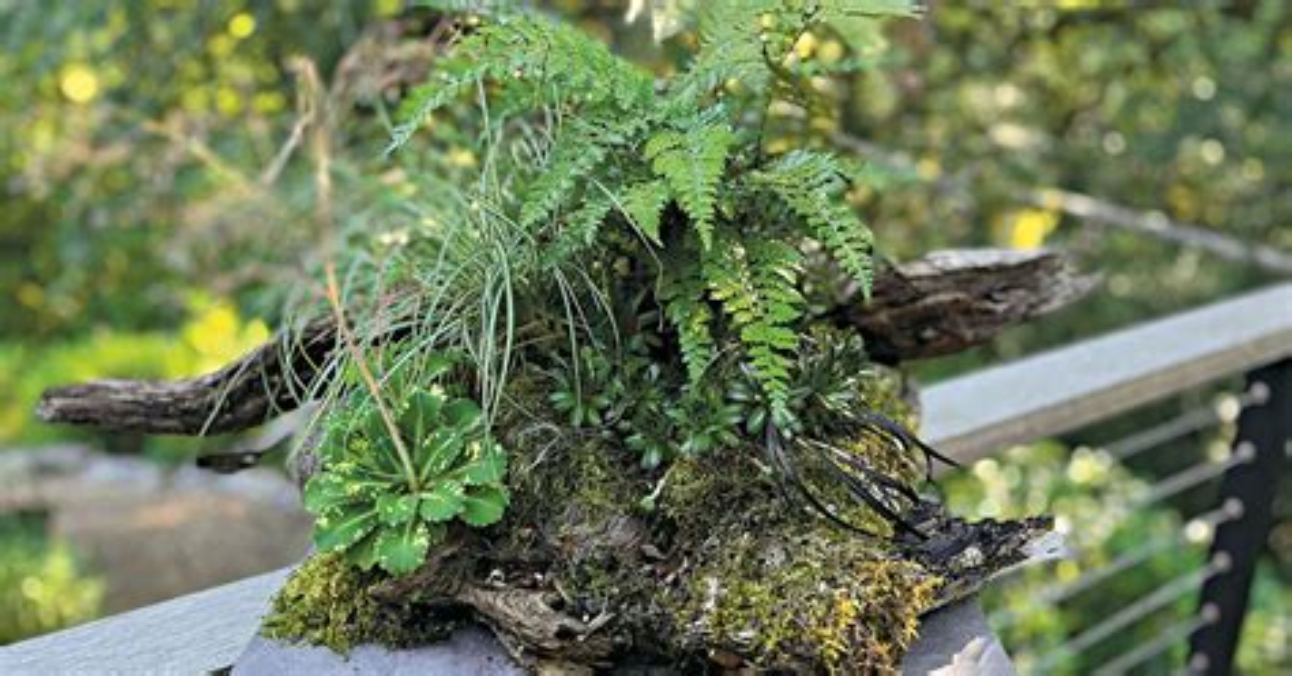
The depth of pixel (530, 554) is 1.1 m.
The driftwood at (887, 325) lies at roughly 1.4 m from the camera.
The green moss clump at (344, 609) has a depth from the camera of 1.2 m.
